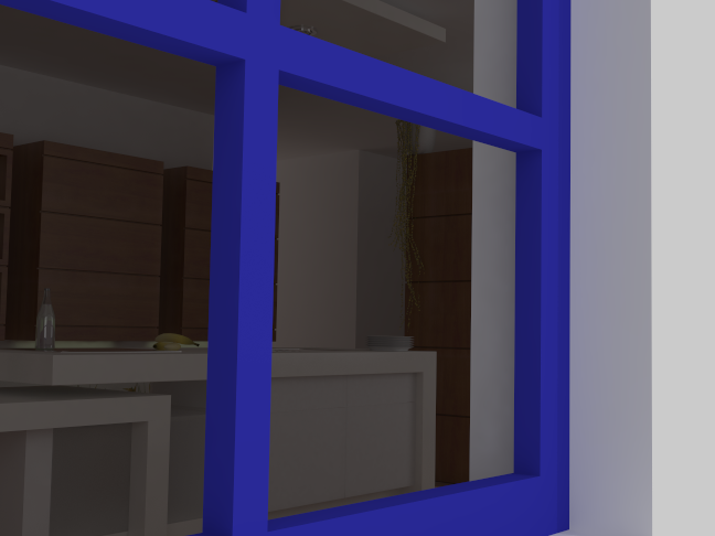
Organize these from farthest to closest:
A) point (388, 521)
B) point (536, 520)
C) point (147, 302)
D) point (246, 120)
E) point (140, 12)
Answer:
point (147, 302) > point (536, 520) > point (388, 521) > point (246, 120) > point (140, 12)

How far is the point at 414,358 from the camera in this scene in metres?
4.72

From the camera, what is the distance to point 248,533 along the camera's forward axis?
63 cm

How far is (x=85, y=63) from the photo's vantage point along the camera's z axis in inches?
236

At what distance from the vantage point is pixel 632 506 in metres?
0.91

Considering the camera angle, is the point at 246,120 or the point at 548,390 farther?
the point at 548,390

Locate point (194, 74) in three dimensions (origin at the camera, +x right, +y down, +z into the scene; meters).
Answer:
(-1.03, -1.23, 6.21)

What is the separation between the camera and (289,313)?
9132 mm

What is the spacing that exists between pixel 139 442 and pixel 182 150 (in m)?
3.91

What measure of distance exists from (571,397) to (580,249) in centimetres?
14

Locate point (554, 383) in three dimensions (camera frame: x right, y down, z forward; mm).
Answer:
(188, 110, 933)

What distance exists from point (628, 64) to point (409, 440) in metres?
3.94

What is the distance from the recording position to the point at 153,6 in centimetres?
58

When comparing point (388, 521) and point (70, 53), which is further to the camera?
point (70, 53)

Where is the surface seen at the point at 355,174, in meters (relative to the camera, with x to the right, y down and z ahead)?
(-0.01, -0.83, 8.70)

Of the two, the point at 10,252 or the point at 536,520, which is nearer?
the point at 536,520

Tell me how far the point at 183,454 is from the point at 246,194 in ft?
10.9

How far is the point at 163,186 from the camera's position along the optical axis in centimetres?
686

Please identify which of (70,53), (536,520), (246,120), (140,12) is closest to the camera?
(140,12)

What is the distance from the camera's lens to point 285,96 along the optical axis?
675cm

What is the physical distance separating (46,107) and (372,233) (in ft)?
11.0

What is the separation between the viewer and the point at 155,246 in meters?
6.49

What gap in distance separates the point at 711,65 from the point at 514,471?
482mm
